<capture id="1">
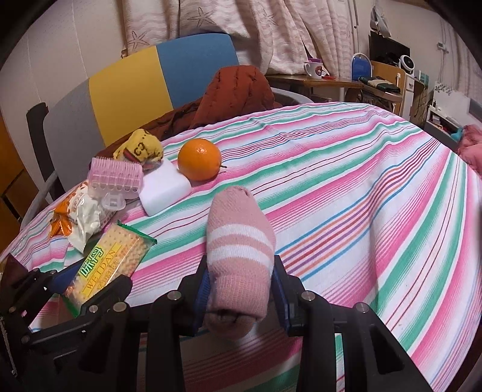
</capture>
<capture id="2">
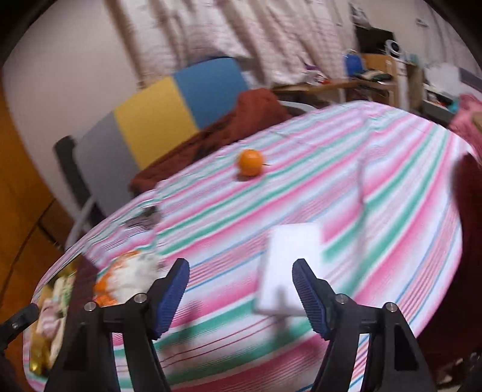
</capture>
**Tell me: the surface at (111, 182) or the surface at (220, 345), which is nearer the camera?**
The surface at (220, 345).

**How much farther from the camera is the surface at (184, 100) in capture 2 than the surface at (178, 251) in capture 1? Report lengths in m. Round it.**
0.67 m.

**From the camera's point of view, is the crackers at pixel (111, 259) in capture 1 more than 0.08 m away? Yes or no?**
Yes.

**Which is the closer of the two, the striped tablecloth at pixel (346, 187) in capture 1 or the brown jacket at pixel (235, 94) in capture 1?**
The striped tablecloth.

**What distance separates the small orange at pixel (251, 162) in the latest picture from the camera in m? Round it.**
0.32 m.

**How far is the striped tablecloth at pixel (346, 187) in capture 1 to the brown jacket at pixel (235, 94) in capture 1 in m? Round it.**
0.34 m.

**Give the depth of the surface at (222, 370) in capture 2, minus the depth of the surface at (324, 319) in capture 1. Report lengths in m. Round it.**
0.06 m.

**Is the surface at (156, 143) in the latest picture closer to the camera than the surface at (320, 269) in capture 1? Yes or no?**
No.

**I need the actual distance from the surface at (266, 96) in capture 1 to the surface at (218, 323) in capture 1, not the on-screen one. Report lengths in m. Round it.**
0.52 m.

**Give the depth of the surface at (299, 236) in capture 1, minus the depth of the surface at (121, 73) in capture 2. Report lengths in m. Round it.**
-0.61 m.

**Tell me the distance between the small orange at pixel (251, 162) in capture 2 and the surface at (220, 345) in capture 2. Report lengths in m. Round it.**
0.28 m.

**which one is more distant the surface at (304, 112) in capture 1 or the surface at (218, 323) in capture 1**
The surface at (304, 112) in capture 1.

